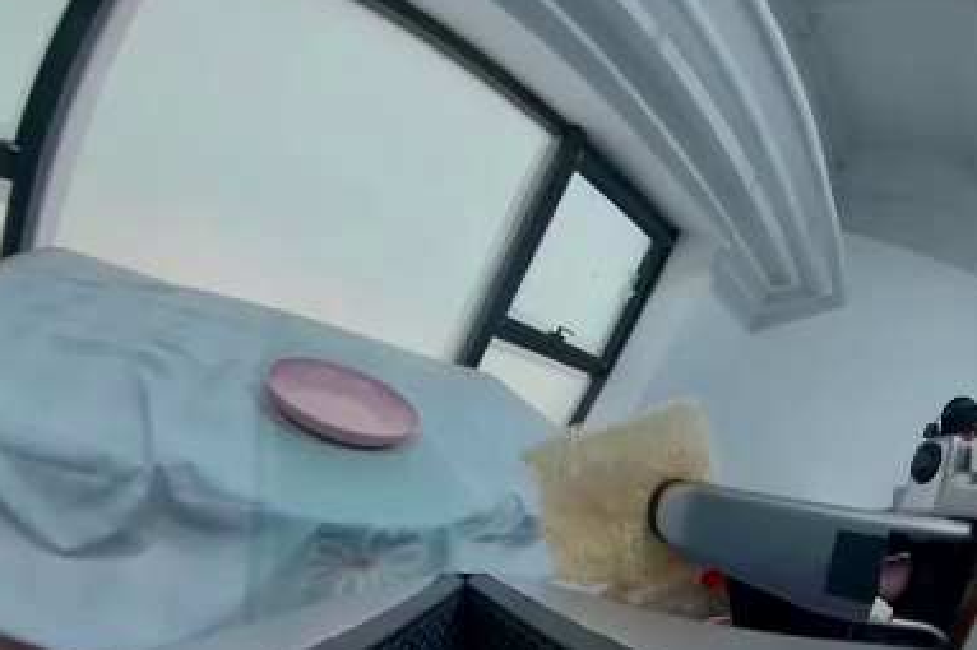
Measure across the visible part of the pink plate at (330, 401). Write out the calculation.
Real size ≈ 24.2 cm
Opposite edges: (268, 380), (416, 430)
Size in pixels = √((416 − 268)² + (430 − 380)²) = 156 px
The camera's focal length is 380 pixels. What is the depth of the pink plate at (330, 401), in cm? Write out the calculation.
Distance from the camera = focal length × real size / size in pixels = 380 × 24.2 / 156 = 58.9 cm
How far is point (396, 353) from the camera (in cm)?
107.8
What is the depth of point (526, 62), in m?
1.074
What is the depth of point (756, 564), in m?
0.093
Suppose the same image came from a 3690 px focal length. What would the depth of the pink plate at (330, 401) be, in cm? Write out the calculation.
Distance from the camera = focal length × real size / size in pixels = 3690 × 24.2 / 156 = 572.4 cm
